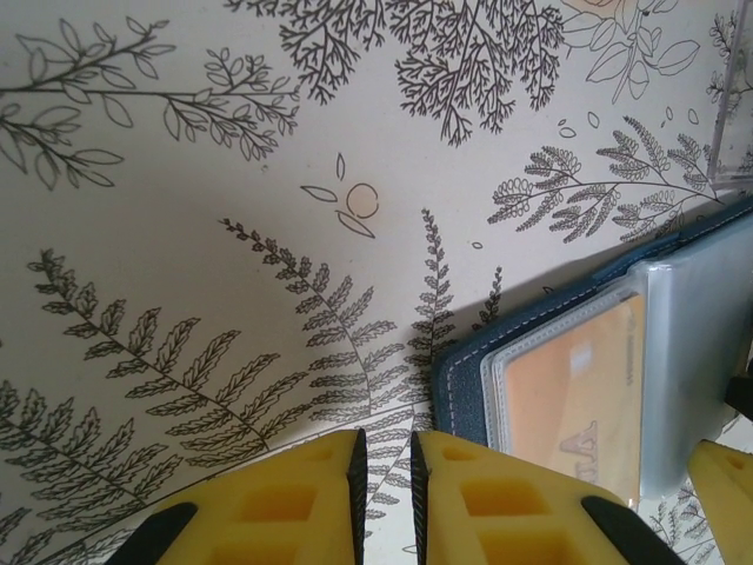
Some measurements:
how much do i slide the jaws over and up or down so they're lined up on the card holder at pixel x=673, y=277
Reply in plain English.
Centering the claw on the card holder at pixel x=673, y=277 means moving it 8.5 centimetres right and 1.4 centimetres up.
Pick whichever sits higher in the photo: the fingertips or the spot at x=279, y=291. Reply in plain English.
In the photo, the spot at x=279, y=291 appears higher than the fingertips.
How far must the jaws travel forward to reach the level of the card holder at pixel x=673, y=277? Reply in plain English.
Moving straight along its axis, the tool tip reaches the level of the card holder at pixel x=673, y=277 after 5.3 centimetres.
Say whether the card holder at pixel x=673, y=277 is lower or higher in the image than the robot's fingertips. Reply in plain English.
The card holder at pixel x=673, y=277 is higher in the image.
